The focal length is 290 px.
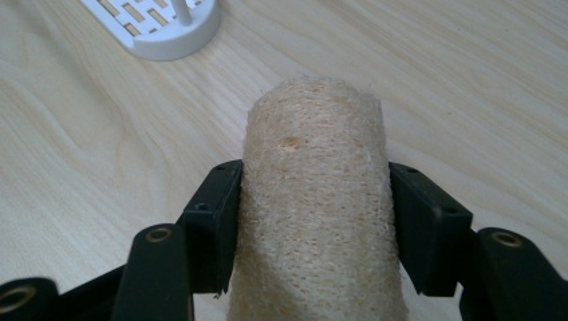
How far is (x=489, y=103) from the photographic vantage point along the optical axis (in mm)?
174

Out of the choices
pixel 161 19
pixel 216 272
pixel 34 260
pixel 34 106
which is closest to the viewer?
pixel 216 272

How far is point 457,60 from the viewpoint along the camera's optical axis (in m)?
0.185

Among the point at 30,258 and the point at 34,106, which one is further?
the point at 34,106

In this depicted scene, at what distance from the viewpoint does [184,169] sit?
15.5cm

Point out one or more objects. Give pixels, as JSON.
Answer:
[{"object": "tan loofah sponge", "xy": [315, 201]}]

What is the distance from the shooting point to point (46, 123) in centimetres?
16.3

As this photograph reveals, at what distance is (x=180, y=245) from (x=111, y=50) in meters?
0.172

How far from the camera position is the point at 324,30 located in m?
0.192

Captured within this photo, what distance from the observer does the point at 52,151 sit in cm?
15.7

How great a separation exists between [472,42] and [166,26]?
0.639ft

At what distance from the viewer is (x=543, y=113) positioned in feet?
0.565

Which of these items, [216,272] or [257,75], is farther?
[257,75]

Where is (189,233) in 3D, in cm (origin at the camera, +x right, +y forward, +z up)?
(-2.2, 6.8, -1.7)

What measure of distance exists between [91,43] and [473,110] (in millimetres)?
240

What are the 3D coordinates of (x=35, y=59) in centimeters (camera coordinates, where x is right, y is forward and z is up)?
(-15.3, 17.8, 6.3)

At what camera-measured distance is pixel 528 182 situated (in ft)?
0.512

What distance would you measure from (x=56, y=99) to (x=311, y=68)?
15.2 cm
